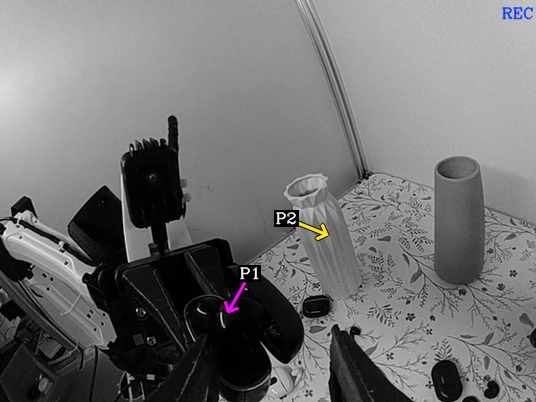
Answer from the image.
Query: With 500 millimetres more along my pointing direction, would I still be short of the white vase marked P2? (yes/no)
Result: no
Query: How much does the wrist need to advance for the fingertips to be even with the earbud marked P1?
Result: 11 millimetres
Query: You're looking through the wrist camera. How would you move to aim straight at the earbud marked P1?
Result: 17 millimetres to the left, 6 millimetres up
